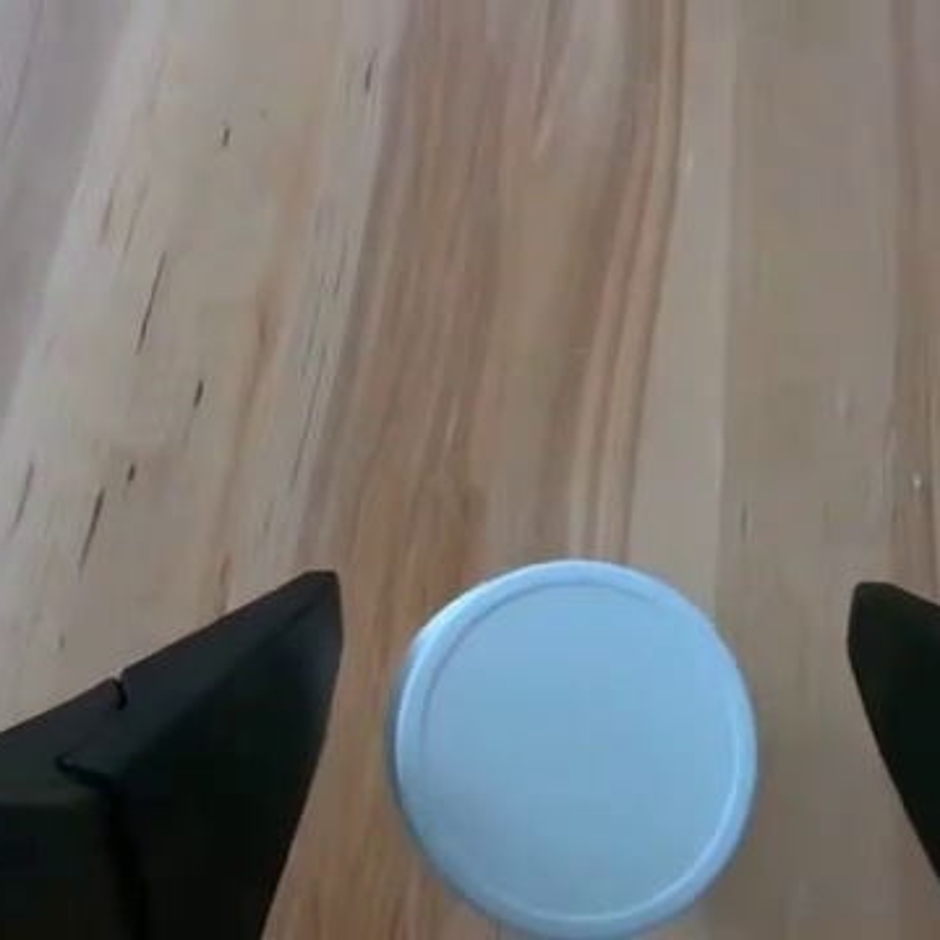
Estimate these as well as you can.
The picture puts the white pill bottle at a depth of 0.080 m.
